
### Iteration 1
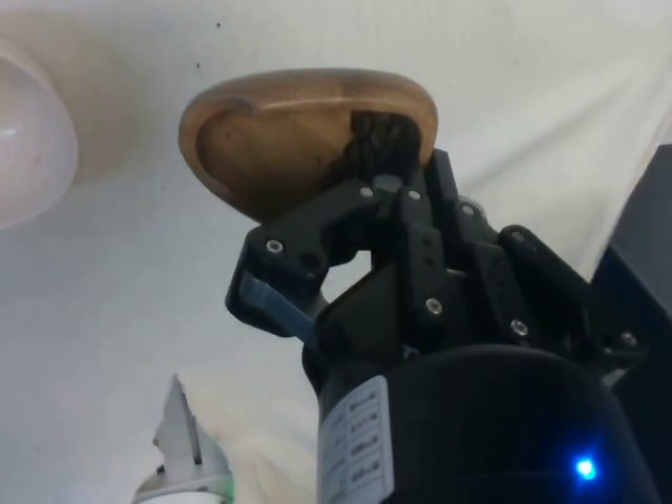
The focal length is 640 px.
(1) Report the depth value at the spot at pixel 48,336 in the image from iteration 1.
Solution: Roughly 52.3 centimeters from the viewpoint.
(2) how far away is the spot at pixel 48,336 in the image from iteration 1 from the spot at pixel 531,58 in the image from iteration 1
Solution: They're about 43.1 centimeters apart.

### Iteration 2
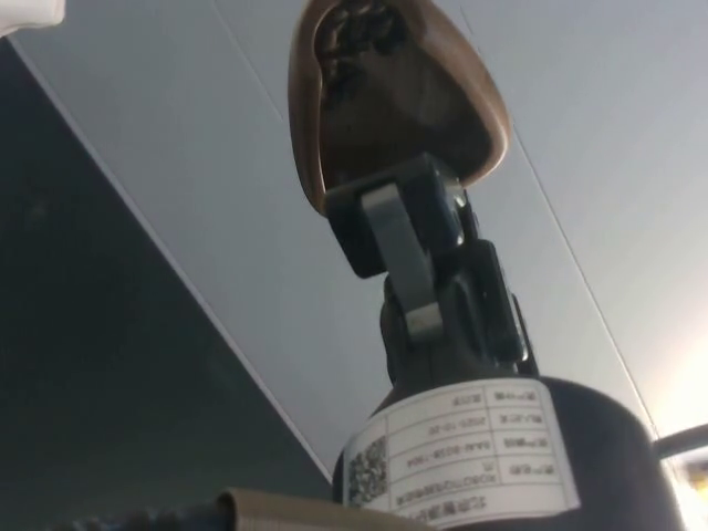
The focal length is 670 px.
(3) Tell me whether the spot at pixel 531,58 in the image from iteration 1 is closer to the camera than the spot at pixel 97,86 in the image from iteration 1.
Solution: no

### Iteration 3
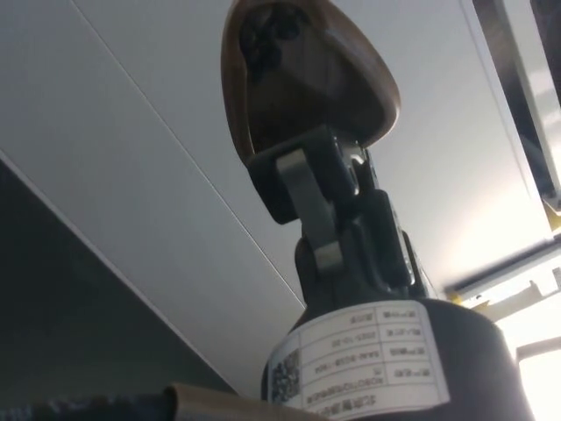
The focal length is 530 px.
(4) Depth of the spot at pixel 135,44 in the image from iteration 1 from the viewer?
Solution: Close to 38.3 centimeters.
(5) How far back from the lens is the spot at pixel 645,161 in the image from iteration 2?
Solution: It's about 142.6 centimeters away.

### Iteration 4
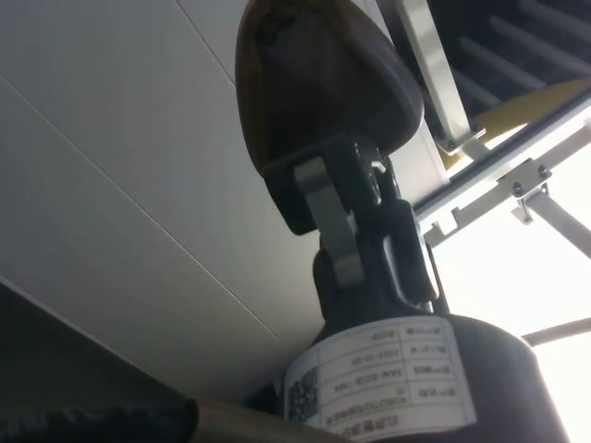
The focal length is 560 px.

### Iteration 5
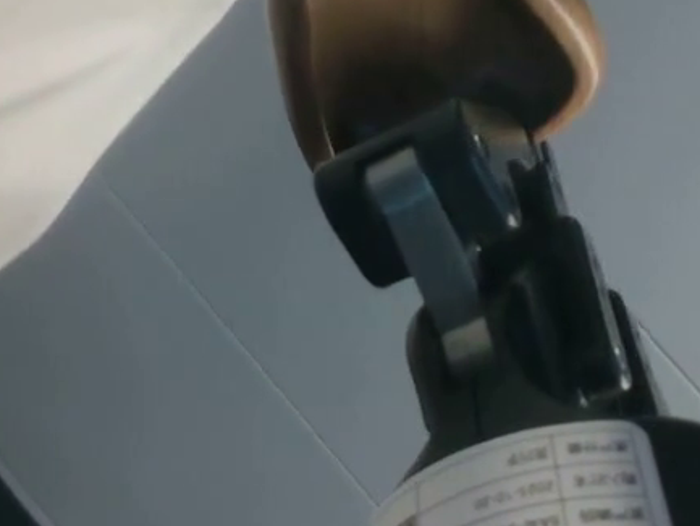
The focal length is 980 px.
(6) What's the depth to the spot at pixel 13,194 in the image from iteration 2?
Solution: 134.9 centimeters from the camera.
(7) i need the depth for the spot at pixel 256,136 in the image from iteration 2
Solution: That's 148.1 centimeters.

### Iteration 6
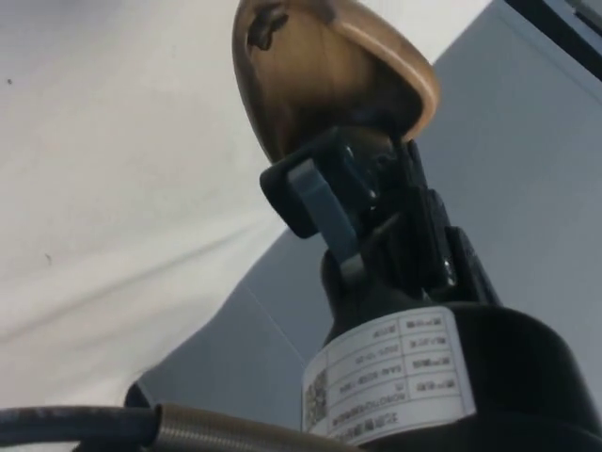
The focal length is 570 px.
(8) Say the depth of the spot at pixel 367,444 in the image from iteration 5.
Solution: Depth: 131.9 centimeters.
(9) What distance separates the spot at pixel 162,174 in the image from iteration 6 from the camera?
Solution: 41.4 centimeters or so.
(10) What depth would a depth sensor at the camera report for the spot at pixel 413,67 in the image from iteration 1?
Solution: The depth is 44.1 centimeters.
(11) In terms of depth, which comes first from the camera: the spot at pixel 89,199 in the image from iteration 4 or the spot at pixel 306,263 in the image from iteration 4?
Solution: That would be the spot at pixel 89,199 in the image from iteration 4.
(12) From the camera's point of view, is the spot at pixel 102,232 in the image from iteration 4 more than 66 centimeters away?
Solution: yes
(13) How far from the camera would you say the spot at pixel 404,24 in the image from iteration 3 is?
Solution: The spot at pixel 404,24 in the image from iteration 3 sits about 143.5 centimeters away.
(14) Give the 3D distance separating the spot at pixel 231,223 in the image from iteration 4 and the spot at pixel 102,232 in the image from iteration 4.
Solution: It comes to 38.5 centimeters.
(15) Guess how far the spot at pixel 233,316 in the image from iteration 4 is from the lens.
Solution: 203.1 centimeters from the camera.
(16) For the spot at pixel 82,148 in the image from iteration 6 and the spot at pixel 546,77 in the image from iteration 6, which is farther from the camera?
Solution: The spot at pixel 546,77 in the image from iteration 6 is the farther one.
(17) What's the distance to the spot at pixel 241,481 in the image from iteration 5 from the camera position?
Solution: Maybe 137.2 centimeters.
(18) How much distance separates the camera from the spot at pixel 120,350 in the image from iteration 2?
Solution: 149.7 centimeters or so.
